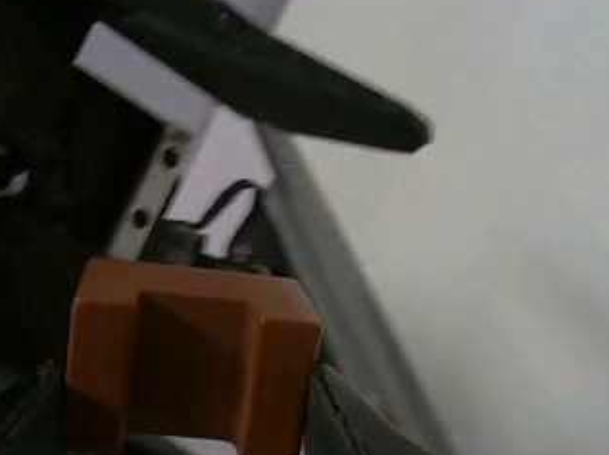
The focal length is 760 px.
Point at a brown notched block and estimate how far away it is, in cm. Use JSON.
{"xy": [179, 350], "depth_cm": 14.2}
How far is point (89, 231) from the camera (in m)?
0.218
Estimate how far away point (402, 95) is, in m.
0.499
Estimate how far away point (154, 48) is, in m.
0.182
